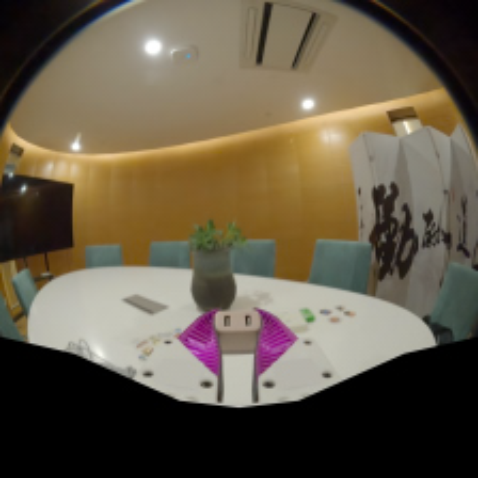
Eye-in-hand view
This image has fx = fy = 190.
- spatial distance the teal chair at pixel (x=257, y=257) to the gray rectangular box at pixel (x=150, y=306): 1.078 meters
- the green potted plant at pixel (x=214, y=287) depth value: 0.730 meters
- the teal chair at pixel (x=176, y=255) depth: 1.779 meters
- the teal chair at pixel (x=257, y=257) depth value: 1.675 meters
